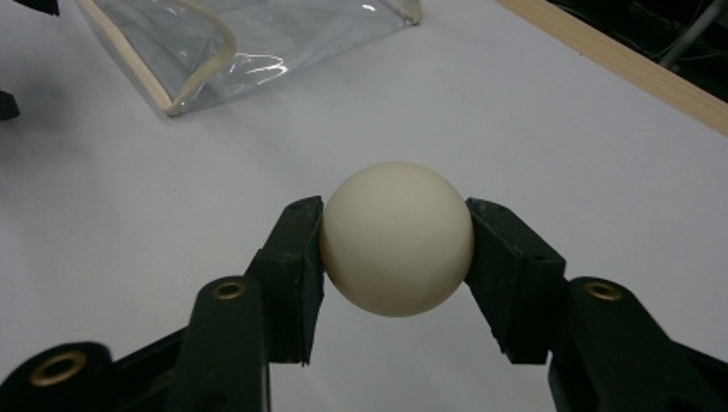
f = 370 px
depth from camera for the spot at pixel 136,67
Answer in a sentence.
Relative to the camera, the spot at pixel 136,67 sits at a depth of 27.7 cm.
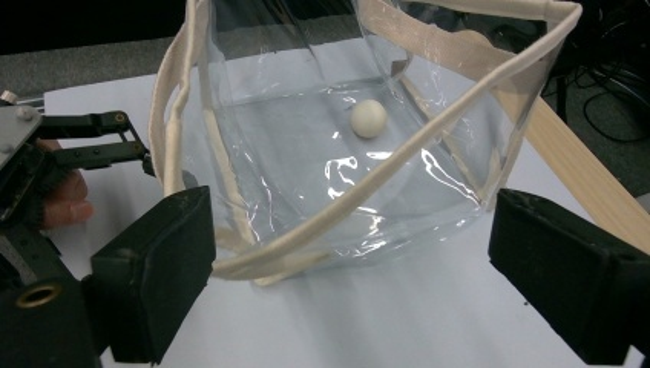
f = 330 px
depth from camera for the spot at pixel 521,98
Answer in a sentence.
Relative to the camera, the spot at pixel 521,98 sits at a depth of 22.8 cm.
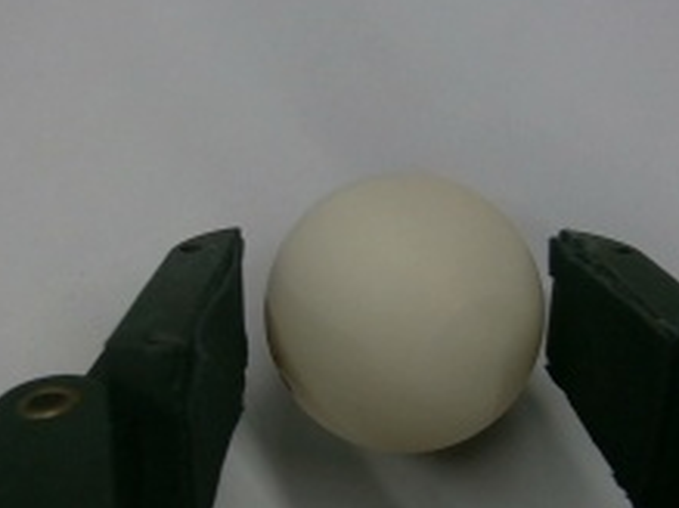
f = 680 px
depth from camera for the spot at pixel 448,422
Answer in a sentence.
Relative to the camera, the spot at pixel 448,422 sits at a depth of 8.2 cm.
